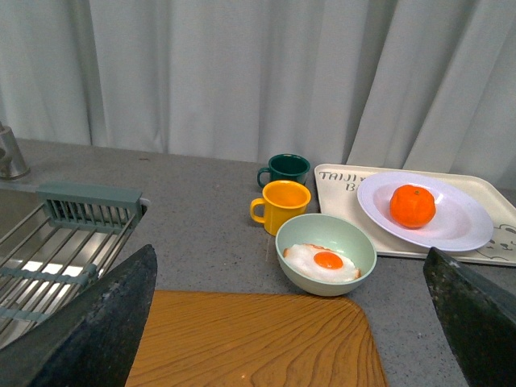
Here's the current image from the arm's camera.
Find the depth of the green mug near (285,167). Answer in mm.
612
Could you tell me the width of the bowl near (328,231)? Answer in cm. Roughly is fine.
13
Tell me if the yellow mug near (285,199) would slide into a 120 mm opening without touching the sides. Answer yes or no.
yes
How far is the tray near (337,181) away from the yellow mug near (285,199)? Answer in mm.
189
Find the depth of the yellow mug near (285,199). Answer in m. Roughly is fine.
0.53
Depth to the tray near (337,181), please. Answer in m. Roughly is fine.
0.67
